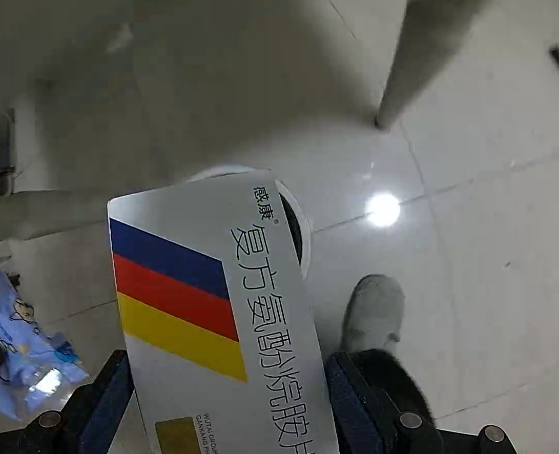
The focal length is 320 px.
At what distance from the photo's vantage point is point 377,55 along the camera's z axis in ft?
2.092

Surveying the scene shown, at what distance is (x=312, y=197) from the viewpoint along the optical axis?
2.231 ft

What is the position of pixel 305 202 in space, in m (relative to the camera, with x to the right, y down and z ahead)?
(0.057, -0.053, 0.683)

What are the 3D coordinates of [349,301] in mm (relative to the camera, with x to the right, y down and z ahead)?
(157, 159, 673)

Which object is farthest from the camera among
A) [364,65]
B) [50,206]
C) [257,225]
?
[364,65]

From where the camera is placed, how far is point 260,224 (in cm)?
12.6

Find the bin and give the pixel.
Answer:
[304,238]

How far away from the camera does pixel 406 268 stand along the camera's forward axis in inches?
25.59

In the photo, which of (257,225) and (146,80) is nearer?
(257,225)

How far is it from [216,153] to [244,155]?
6.8 centimetres

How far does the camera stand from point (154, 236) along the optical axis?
0.109 m

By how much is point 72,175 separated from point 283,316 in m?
0.946

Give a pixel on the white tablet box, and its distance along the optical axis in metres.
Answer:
(222, 345), 0.102 metres

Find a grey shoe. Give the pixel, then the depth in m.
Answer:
(375, 309), 0.629 m

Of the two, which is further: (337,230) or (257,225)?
(337,230)

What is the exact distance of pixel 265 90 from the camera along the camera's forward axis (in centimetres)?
68.7

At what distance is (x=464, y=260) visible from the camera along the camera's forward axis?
62.5 centimetres

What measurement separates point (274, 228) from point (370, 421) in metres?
0.080

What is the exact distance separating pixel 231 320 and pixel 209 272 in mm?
19

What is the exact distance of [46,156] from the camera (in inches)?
32.60
